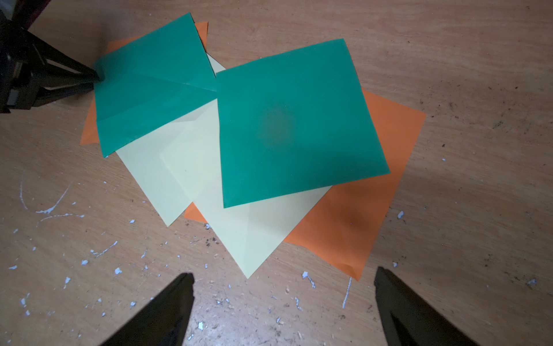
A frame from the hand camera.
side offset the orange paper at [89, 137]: left 0.29 metres
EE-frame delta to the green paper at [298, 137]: right 0.02 metres, up 0.02 metres, forward 0.17 metres
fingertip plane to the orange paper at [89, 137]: 0.21 metres
